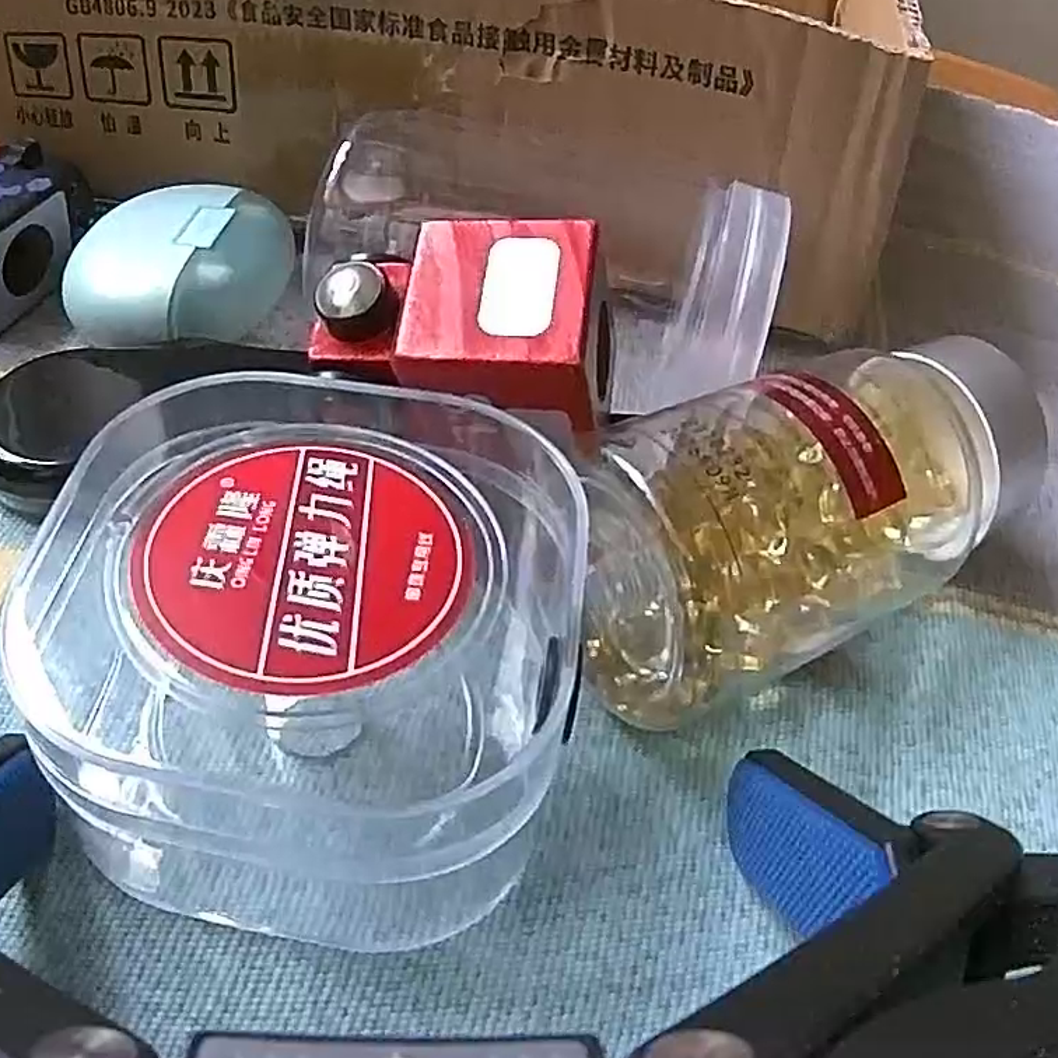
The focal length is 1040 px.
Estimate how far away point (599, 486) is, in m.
0.15
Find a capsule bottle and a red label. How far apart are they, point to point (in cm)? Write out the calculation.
Capsule bottle: pixel (795, 533), depth ~ 14.1 cm
Red label: pixel (298, 645), depth ~ 12.2 cm
Offset in the image plane ~ 7.0 cm
Depth offset = 14.1 - 12.2 = 1.9 cm
Total distance = sqrt(offset in the image plane**2 + depth offset**2) = sqrt(7.0**2 + 1.9**2) = 7.3 cm
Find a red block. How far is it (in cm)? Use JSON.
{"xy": [473, 323], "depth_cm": 15.0}
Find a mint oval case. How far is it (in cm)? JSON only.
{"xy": [179, 267], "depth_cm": 21.3}
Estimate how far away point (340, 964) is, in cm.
13.2
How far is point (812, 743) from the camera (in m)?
0.16
